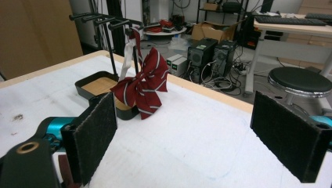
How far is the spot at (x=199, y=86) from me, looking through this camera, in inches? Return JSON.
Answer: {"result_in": 20.7}
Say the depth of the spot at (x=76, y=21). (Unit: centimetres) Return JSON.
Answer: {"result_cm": 218.1}
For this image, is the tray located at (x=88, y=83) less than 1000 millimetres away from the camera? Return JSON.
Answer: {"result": true}
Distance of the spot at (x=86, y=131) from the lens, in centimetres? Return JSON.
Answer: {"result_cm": 6.7}
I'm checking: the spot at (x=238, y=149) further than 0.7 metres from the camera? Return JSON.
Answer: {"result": false}
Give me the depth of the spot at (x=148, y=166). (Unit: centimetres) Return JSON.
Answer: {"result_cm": 28.5}
